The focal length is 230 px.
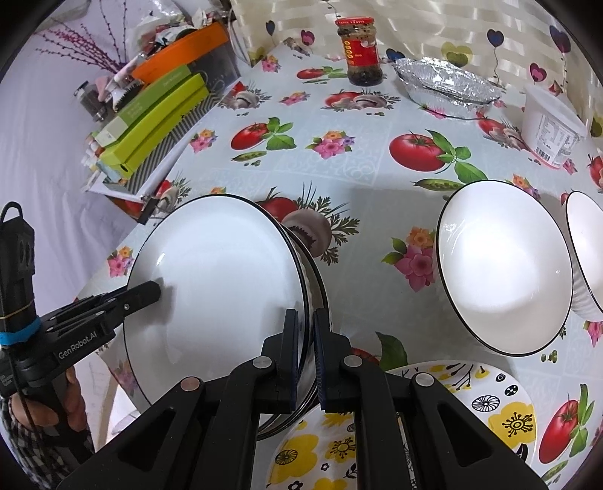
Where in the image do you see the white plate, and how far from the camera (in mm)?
(219, 271), 162 mm

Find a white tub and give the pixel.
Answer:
[550, 128]

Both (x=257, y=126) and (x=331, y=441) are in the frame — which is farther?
(x=257, y=126)

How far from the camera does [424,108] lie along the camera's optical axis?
25.4cm

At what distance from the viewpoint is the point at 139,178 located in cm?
36.9

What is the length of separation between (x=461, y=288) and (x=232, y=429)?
18.1 cm

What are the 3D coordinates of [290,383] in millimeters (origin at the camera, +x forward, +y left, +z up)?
(70, 4, -43)

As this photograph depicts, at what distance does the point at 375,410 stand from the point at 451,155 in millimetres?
269

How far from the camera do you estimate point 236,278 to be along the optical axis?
156 mm

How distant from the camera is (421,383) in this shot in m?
0.061

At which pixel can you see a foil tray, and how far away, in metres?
(449, 85), 0.179 metres

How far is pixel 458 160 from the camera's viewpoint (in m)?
0.202

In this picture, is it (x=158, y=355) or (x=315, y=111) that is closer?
(x=158, y=355)

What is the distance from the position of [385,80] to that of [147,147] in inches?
19.04

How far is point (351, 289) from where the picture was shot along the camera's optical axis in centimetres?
17.9

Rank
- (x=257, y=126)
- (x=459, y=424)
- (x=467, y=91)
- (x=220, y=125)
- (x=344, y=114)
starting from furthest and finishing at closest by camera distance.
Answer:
(x=220, y=125), (x=257, y=126), (x=344, y=114), (x=467, y=91), (x=459, y=424)

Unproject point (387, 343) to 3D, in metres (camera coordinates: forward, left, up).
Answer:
(0.153, -0.064, -0.064)

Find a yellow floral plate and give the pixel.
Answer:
(498, 407)

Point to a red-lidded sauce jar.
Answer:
(360, 53)

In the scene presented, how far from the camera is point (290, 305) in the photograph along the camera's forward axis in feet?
0.435

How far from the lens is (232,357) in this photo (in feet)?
0.486

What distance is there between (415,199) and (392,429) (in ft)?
0.658
